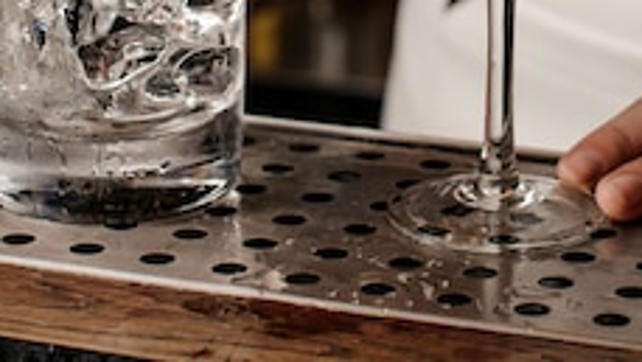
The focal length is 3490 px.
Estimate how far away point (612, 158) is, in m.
1.020
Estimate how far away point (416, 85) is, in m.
1.458
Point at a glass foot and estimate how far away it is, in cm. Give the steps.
Position in the image: (494, 214)
Edges: (388, 209), (604, 217)
Apparent size = sqrt((604 - 388)^2 + (217 - 209)^2) = 216 px
Real size ≈ 6.2 cm
Depth = focal length * real size / apparent size = 3490 * 6.2 / 216 = 100.2 cm
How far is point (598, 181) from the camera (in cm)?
101.4
